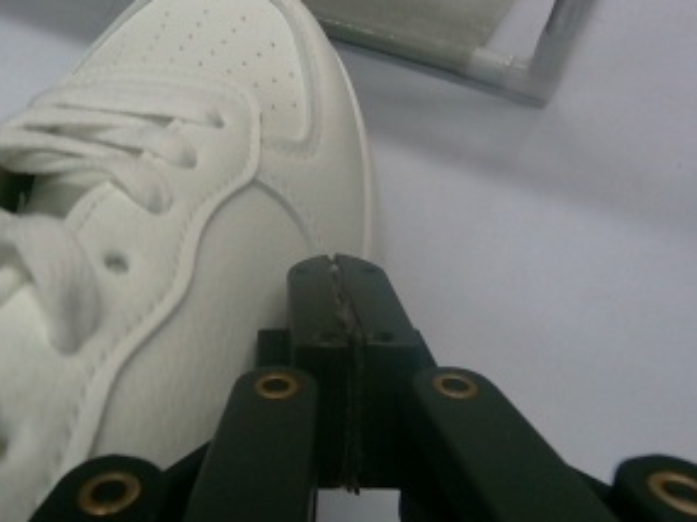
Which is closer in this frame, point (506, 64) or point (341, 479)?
point (341, 479)

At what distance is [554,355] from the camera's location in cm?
16.0

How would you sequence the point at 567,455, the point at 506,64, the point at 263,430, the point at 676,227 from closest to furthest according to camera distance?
the point at 263,430 → the point at 567,455 → the point at 676,227 → the point at 506,64

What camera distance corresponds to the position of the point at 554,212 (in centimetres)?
18.4

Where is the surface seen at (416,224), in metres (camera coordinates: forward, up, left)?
(0.182, 0.012, -0.022)

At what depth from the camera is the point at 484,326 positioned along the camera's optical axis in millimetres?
164

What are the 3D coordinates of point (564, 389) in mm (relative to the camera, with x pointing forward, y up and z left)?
(156, -36, -60)

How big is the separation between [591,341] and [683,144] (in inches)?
3.37

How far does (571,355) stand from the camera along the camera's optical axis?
160mm

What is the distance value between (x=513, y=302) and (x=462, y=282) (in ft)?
0.052

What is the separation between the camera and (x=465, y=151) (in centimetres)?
19.7

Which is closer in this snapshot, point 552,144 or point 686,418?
point 686,418

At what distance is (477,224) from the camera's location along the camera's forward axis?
0.182 meters

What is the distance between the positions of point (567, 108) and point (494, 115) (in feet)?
0.087

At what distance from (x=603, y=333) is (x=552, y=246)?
0.031 metres

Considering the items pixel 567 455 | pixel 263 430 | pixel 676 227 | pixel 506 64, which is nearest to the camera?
pixel 263 430

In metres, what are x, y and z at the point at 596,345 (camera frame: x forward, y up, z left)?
(0.162, -0.025, -0.071)

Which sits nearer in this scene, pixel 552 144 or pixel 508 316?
pixel 508 316

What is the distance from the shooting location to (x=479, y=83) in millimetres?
213

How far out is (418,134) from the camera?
201mm

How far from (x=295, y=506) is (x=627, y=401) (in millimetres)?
132

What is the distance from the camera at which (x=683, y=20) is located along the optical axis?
0.752 ft

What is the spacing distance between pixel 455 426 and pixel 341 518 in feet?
0.290
